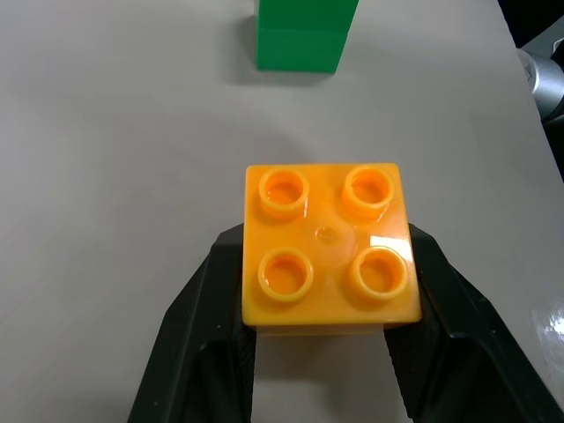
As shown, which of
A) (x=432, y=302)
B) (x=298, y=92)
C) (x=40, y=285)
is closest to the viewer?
(x=432, y=302)

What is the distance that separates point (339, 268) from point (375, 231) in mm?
11

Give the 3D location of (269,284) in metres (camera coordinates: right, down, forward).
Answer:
(-0.003, 0.014, 0.067)

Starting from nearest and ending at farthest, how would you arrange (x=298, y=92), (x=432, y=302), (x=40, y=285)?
(x=432, y=302)
(x=40, y=285)
(x=298, y=92)

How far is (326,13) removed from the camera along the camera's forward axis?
0.363ft

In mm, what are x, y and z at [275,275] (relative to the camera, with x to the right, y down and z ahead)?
(-1, 12, 68)

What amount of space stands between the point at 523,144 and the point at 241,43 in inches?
4.66

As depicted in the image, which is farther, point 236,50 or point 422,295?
point 236,50

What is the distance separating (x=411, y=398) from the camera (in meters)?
0.07

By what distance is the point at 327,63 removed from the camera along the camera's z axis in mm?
130

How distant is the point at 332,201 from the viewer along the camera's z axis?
74mm

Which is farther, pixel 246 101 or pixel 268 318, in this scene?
pixel 246 101

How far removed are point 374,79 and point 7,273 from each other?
5.49 inches

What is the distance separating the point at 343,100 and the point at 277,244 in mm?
82

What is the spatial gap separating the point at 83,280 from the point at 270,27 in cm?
9.8

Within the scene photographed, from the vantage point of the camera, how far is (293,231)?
0.07 meters

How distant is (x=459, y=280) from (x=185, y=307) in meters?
0.05

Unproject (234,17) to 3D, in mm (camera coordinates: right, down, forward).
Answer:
(-20, -81, 143)

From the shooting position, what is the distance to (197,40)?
0.14 meters

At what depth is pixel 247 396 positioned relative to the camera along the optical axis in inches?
2.77

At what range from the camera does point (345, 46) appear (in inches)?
5.58

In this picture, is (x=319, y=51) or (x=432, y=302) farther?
(x=319, y=51)

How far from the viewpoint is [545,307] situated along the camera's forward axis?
10.7cm
